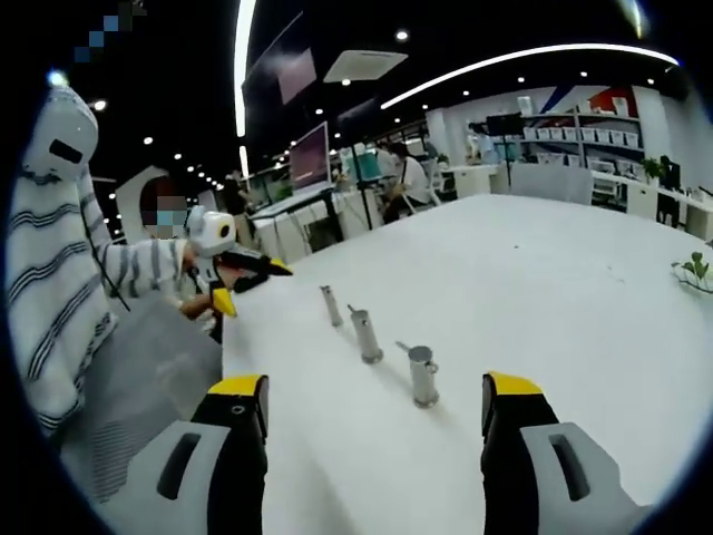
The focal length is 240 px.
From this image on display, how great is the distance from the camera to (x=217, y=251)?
338 millimetres

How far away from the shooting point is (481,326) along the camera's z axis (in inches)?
10.45

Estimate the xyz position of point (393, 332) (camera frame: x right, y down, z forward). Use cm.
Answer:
(3.4, 7.8, 29.9)

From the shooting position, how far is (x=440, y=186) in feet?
11.565

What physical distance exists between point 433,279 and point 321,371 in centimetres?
24.6

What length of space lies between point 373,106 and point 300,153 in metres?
1.229

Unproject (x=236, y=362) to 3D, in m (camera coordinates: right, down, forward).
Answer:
(-0.198, 0.136, 0.299)

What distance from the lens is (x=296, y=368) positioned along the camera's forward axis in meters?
0.273

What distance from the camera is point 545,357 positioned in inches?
7.34

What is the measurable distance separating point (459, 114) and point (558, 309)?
619.9 cm

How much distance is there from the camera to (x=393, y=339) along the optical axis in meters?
0.288

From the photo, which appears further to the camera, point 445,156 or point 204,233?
point 445,156

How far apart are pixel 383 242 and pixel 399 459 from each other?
560 mm

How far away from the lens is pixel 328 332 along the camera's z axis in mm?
331

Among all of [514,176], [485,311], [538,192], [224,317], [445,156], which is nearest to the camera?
[485,311]

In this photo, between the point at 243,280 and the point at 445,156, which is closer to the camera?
the point at 243,280

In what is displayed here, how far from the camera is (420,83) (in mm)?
3509

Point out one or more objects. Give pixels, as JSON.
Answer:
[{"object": "striped sleeve", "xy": [149, 263]}]
